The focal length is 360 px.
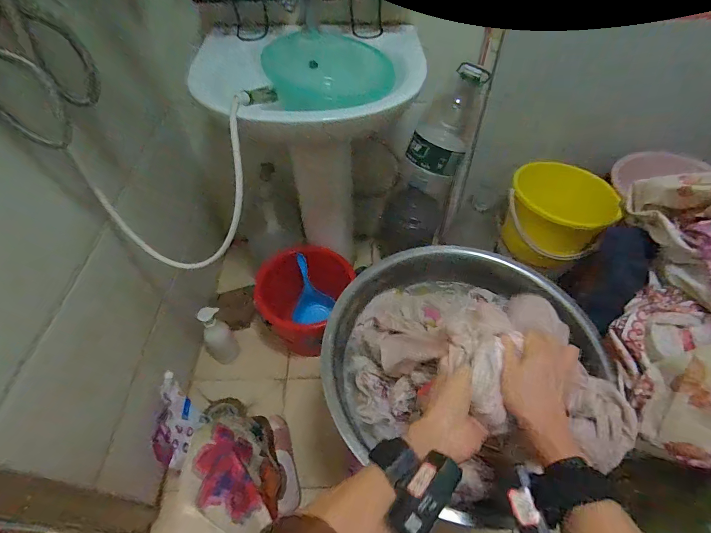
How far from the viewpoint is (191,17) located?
991 millimetres

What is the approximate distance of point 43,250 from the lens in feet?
1.979

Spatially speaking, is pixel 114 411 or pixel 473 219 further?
pixel 473 219

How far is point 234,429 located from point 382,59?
85.9 cm

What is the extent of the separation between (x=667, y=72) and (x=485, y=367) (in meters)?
1.467

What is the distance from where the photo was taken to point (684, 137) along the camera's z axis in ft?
4.215

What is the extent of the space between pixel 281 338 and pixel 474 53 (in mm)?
1047

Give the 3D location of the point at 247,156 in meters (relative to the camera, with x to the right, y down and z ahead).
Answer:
(-0.334, -0.341, 1.121)

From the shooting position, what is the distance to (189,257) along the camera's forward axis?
1146mm

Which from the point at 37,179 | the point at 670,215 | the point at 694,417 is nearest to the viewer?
the point at 694,417

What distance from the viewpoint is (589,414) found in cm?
45.5

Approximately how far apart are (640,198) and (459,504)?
685mm

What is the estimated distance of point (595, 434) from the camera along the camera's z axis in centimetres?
45.0

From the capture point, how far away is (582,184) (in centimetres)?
105.1

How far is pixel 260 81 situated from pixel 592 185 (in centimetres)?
94.4

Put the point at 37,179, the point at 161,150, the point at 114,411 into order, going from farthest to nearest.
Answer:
the point at 161,150, the point at 114,411, the point at 37,179

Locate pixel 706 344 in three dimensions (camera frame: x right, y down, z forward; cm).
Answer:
(50.1, 11.1, 51.7)

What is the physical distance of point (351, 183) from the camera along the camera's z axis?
4.112ft

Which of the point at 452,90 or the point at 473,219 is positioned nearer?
the point at 452,90

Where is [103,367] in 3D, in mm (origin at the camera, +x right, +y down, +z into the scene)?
(-542, 218, 780)

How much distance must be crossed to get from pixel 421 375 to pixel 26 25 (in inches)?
30.23

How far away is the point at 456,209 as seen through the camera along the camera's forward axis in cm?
135.6

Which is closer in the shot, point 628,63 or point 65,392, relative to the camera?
point 65,392
